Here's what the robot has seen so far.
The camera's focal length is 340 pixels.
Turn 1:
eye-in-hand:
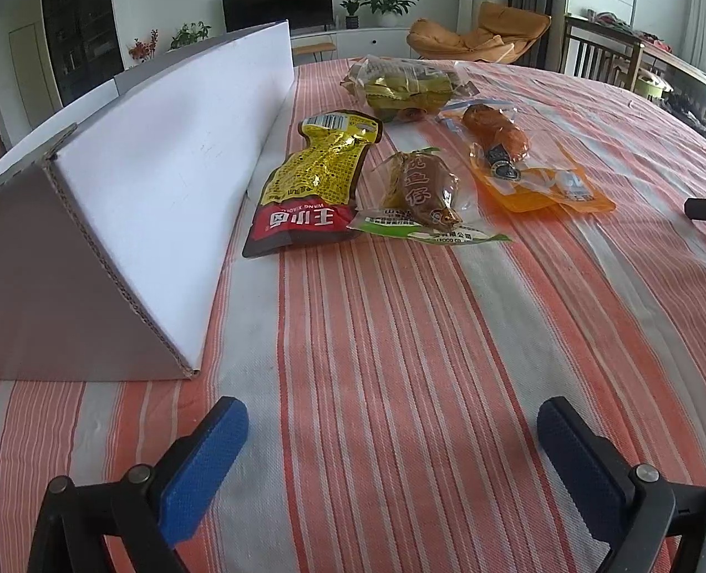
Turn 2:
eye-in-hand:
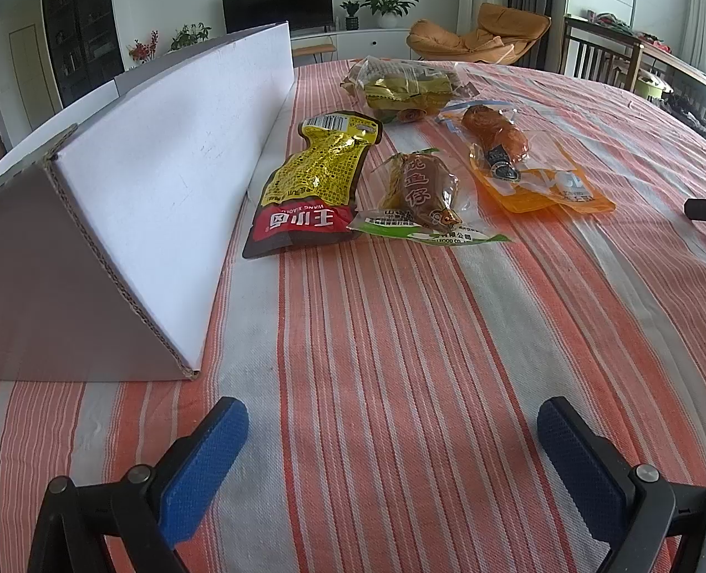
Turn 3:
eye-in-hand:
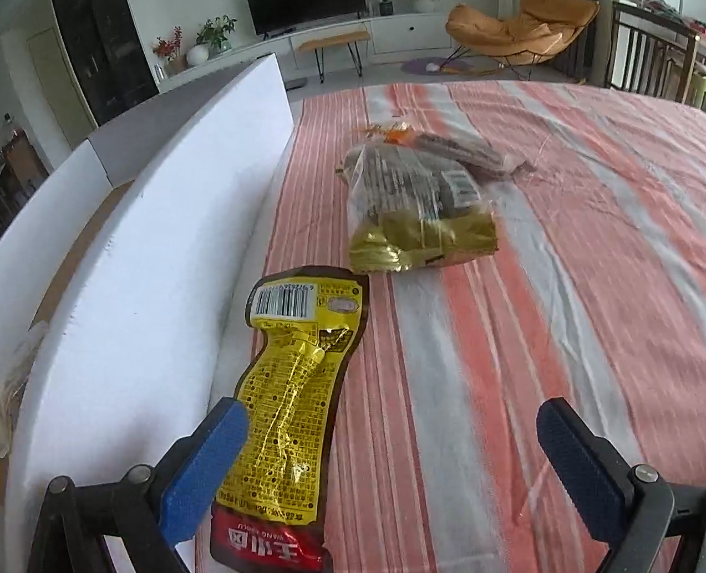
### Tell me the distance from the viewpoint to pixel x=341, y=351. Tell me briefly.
Close to 167 mm.

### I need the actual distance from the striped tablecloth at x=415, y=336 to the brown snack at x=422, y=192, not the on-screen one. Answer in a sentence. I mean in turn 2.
That's roughly 78 mm.

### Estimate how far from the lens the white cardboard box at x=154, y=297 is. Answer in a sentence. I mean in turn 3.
Its depth is about 142 mm.

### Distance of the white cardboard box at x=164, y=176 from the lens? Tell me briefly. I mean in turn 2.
Maybe 135 mm.

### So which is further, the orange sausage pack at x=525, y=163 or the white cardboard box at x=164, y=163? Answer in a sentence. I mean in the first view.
It's the orange sausage pack.

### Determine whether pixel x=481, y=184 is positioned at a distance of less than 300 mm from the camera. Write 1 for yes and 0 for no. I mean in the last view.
1

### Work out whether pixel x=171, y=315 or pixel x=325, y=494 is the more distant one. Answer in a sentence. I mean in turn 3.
The more distant is pixel x=171, y=315.

